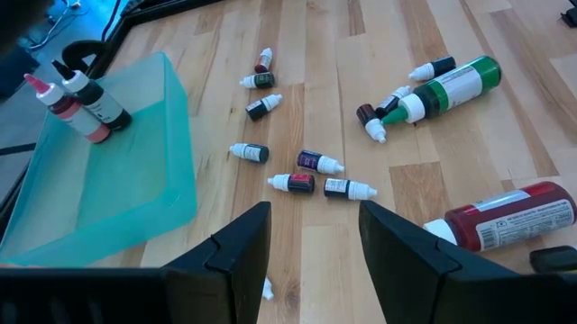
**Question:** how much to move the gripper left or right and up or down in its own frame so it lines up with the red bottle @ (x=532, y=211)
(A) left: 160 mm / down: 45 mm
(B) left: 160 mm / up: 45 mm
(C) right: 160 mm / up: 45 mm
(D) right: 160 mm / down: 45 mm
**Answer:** D

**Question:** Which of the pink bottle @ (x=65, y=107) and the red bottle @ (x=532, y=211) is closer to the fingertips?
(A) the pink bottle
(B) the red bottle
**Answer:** B

